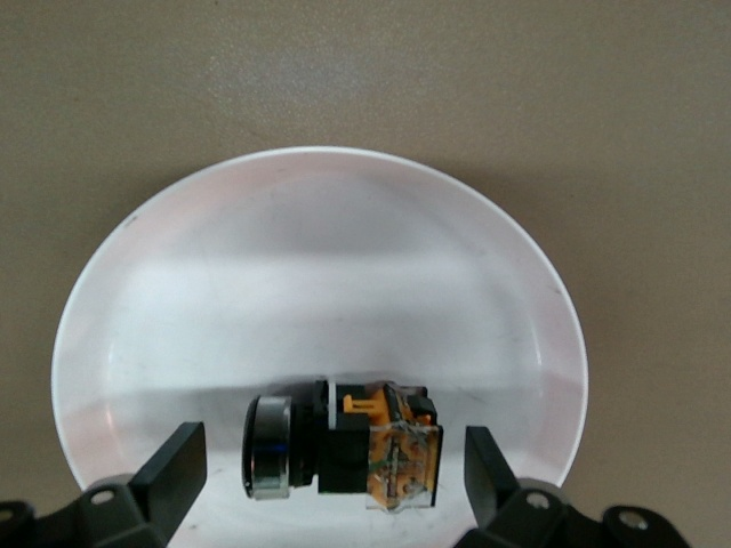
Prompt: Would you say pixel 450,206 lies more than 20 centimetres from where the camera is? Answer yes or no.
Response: No

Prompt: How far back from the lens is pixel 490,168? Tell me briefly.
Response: Looking through the camera, pixel 490,168 is about 15.3 centimetres away.

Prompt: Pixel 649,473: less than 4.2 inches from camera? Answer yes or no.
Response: No

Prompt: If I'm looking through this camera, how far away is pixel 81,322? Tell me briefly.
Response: The z-distance from the camera to pixel 81,322 is 14.4 centimetres.

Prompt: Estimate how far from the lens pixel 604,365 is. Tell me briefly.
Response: Pixel 604,365 lies at roughly 17.5 centimetres from the camera.

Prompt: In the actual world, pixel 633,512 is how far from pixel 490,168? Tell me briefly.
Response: A straight line from pixel 633,512 to pixel 490,168 would be 10.7 centimetres long.

